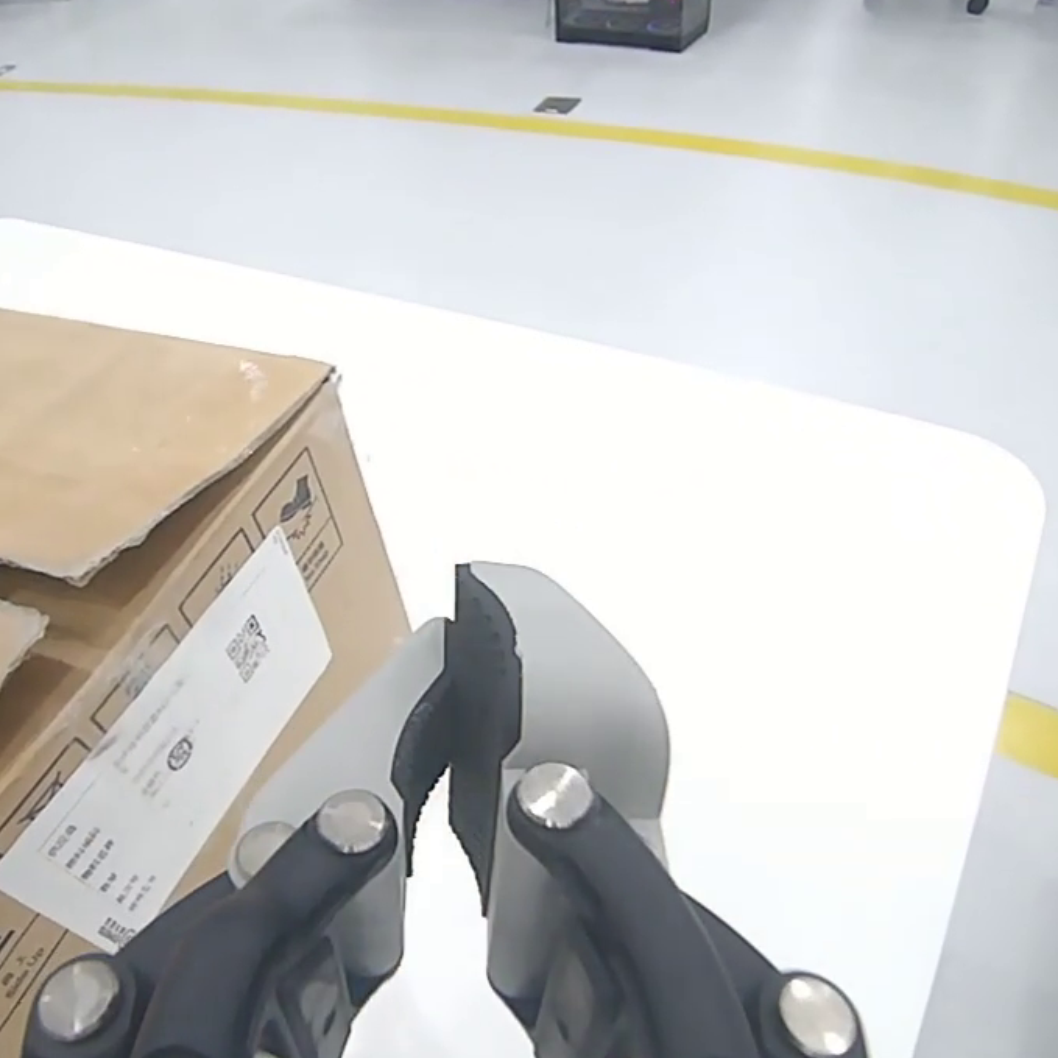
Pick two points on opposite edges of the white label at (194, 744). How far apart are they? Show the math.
Real size ≈ 11.9 cm
Edge pixels: (53, 918), (312, 601)
Apparent size = √((312 − 53)² + (918 − 601)²) = 409 px
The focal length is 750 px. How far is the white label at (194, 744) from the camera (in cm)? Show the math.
Depth = focal length × real size ÷ apparent size = 750 × 11.9 ÷ 409 = 21.8 cm
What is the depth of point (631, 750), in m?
0.099
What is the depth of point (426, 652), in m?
0.118
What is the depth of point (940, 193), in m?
1.681
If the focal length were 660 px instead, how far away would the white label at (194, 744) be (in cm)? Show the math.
Depth = focal length × real size ÷ apparent size = 660 × 11.9 ÷ 409 = 19.2 cm
